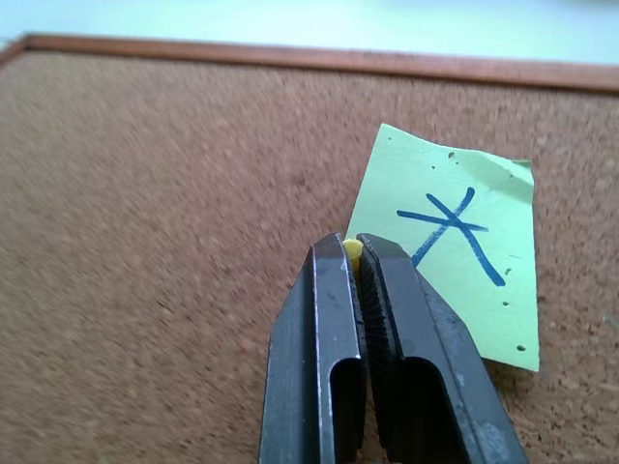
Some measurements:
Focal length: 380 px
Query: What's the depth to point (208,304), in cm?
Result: 12.1
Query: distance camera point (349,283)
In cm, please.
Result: 7.3
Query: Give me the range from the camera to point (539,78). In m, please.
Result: 0.162
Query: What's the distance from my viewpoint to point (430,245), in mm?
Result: 118
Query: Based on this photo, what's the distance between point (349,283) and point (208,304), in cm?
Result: 6.3
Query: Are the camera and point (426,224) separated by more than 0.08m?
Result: yes
